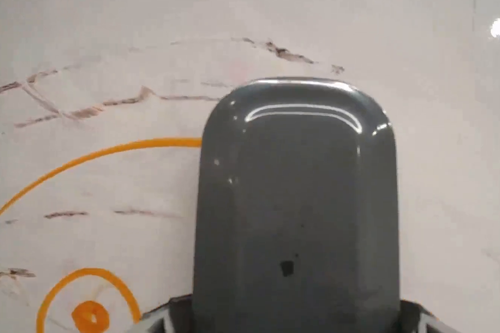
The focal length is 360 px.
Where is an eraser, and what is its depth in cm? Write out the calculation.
Location: (296, 260)
Edge pixels: (192, 288), (399, 292)
Apparent span = sqrt((399 - 192)**2 + (292 - 288)**2) = 207 px
Actual span ~ 6.0 cm
Depth = focal length * actual span / apparent span = 360 * 6.0 / 207 = 10.4 cm
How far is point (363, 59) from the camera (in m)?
0.135
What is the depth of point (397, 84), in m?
0.135
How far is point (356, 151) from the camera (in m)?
0.107
